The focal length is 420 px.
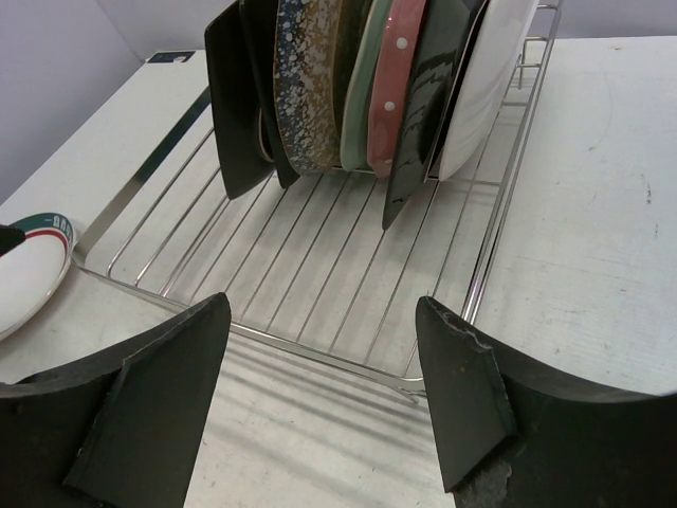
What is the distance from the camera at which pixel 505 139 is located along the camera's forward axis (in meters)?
0.418

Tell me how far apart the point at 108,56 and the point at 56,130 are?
178 millimetres

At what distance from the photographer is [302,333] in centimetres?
35.8

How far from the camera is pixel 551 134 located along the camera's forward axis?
40.4cm

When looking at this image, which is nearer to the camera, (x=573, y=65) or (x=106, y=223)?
(x=573, y=65)

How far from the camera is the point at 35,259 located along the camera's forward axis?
1.717 ft

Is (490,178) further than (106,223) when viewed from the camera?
No

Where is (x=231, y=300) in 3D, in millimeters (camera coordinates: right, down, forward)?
(-104, 39, 401)

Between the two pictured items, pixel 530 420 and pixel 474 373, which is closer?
pixel 530 420

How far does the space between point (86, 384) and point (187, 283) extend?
37.9 cm

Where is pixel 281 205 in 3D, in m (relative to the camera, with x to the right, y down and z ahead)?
(-0.063, -0.060, 0.457)

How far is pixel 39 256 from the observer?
524 mm

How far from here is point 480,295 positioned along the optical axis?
0.857 feet

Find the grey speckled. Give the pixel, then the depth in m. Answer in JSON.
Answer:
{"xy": [306, 74], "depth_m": 0.258}

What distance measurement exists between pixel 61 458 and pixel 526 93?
499 millimetres

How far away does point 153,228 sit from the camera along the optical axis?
49.8cm

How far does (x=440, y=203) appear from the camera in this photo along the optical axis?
15.56 inches

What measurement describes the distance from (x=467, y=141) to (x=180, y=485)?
300 millimetres
